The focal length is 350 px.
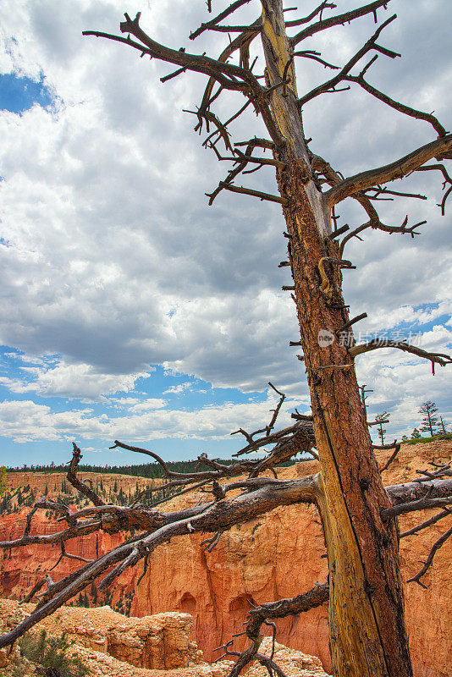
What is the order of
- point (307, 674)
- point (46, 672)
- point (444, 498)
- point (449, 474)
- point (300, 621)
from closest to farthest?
1. point (444, 498)
2. point (449, 474)
3. point (46, 672)
4. point (307, 674)
5. point (300, 621)

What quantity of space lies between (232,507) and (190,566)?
78.7 feet

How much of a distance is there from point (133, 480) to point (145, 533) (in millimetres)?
64444

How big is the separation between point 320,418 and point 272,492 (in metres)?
0.78

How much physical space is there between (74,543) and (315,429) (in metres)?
50.8

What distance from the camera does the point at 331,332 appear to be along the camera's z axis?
2395 millimetres

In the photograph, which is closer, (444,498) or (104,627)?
(444,498)

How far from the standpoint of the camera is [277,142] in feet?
8.94

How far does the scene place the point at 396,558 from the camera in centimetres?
221

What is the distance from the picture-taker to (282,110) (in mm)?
2891

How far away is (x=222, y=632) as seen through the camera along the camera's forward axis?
21.3 metres

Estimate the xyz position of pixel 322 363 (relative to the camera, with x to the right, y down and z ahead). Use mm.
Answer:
(650, 167, 2363)

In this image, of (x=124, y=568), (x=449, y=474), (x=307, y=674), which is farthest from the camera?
(x=307, y=674)

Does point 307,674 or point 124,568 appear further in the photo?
point 307,674

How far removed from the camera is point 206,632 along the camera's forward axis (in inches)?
843

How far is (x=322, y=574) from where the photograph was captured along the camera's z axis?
18.5 m

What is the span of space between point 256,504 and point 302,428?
33.3 inches

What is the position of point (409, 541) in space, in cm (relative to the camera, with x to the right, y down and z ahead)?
(770, 852, 1481)

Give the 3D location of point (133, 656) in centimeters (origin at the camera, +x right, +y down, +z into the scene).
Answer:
(-377, 1291, 1432)

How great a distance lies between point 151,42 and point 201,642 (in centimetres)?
2770

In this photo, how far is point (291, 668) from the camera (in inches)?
540

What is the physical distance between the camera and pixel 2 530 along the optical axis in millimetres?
39188

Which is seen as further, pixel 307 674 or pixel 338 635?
pixel 307 674
